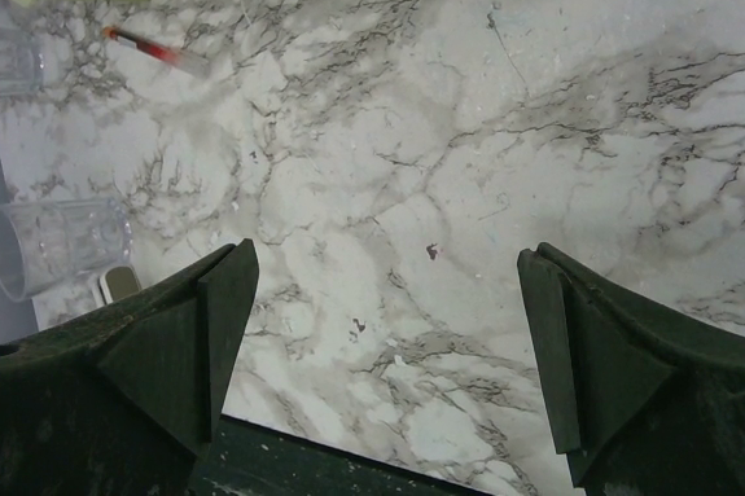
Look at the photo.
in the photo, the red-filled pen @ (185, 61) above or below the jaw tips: above
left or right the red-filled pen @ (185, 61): left
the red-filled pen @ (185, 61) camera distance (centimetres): 36.5
